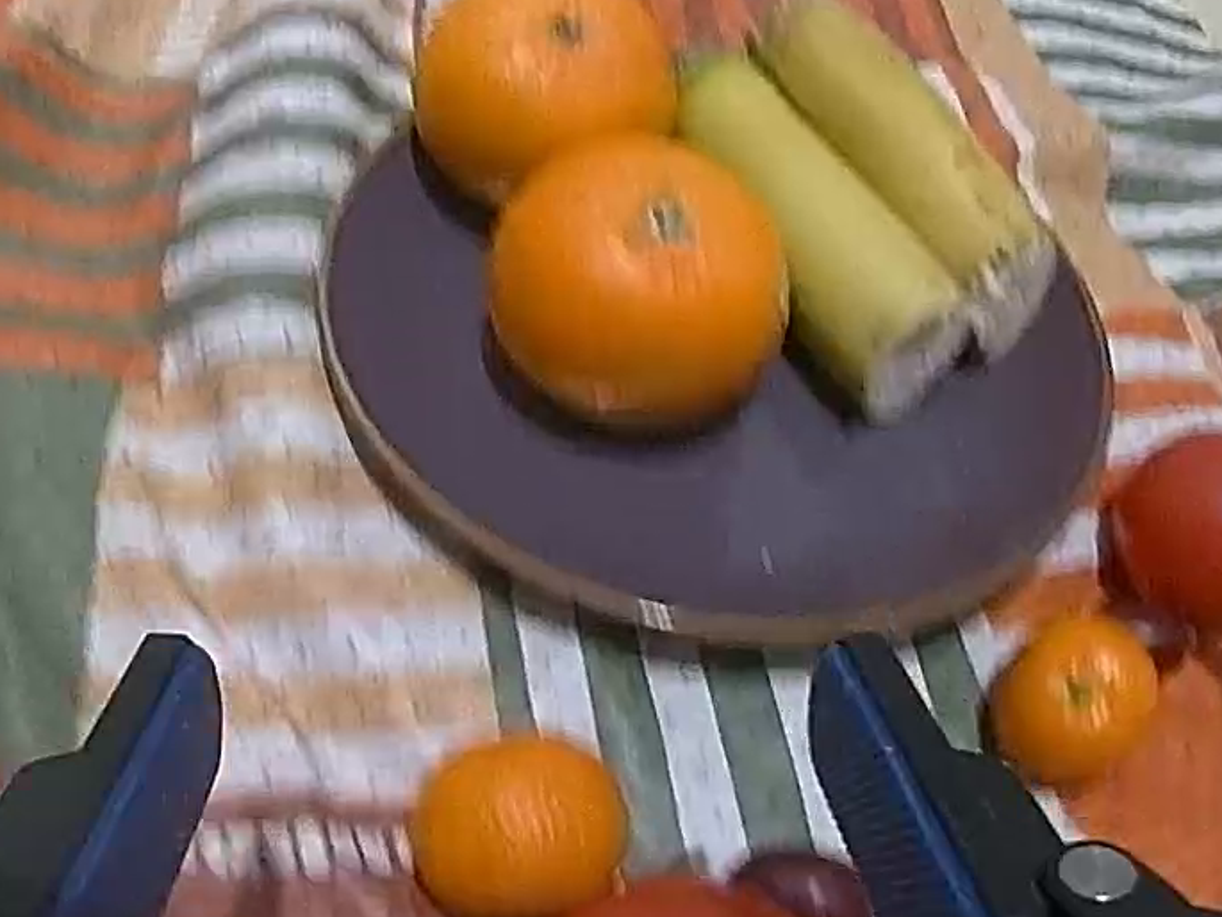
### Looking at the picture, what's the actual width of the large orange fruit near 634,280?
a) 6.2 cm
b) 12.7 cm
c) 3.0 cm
a

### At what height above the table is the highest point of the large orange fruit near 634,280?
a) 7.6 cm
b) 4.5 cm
b

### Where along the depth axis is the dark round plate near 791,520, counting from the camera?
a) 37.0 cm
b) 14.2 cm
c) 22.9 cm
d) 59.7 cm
c

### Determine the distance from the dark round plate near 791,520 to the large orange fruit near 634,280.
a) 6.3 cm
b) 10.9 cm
a

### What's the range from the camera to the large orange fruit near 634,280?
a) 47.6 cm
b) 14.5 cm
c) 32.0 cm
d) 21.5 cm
d

